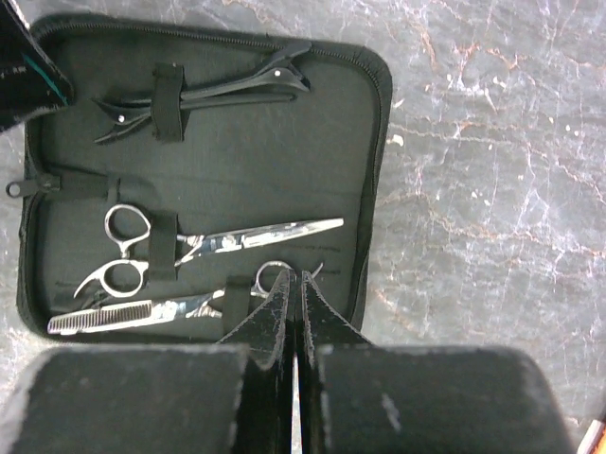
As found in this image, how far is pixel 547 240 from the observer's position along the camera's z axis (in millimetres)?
256

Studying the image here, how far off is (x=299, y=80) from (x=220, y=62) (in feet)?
0.164

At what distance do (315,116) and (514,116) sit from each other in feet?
0.436

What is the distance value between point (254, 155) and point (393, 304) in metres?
0.136

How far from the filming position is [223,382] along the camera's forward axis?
0.115 ft

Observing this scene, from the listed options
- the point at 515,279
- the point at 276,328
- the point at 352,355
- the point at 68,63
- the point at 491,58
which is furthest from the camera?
the point at 515,279

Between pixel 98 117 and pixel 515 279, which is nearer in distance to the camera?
pixel 98 117

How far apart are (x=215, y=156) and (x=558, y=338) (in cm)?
27.4

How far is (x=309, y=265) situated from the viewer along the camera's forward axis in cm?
24.5

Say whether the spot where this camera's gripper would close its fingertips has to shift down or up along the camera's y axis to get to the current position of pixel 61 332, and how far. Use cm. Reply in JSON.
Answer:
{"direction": "down", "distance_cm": 4.7}

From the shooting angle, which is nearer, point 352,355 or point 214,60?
point 352,355

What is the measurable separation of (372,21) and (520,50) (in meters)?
0.099

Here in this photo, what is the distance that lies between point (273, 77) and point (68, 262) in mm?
173

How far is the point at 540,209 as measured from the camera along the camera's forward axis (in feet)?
0.830

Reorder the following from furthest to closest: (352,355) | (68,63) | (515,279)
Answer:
(515,279) > (68,63) > (352,355)

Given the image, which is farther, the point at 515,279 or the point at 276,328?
the point at 515,279

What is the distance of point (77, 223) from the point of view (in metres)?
0.231

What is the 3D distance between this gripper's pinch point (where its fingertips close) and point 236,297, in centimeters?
10.6

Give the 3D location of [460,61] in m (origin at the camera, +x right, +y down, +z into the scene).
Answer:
(0.103, -0.107, 0.236)

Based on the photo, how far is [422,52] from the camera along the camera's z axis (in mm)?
233

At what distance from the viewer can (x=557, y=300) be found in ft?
0.862

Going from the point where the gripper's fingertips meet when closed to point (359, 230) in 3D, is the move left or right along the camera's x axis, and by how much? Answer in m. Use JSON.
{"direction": "right", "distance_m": 0.040}

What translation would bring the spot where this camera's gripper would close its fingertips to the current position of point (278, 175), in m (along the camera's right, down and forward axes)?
(-0.012, -0.054, 0.087)

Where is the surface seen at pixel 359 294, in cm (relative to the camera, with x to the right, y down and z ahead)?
(3.9, 4.5, 25.0)

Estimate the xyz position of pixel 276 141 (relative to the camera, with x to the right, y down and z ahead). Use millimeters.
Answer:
(-15, -55, 234)

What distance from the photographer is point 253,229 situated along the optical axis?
0.785 feet

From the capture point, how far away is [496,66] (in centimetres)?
23.8
